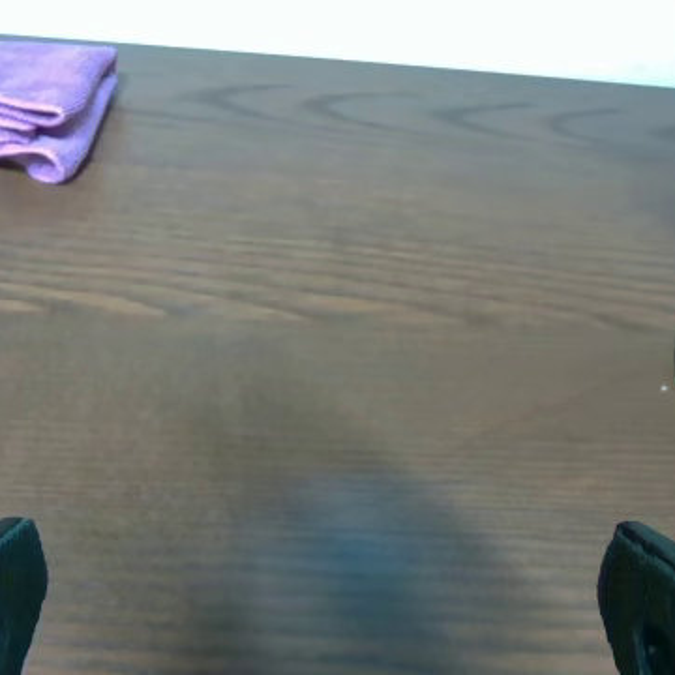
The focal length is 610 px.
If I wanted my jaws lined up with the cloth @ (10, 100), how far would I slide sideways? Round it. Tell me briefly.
Just about 0.19 m left.

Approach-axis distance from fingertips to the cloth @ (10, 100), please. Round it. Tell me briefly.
Around 0.32 m to go.

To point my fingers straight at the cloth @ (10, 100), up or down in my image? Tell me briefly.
Up from the camera's view.

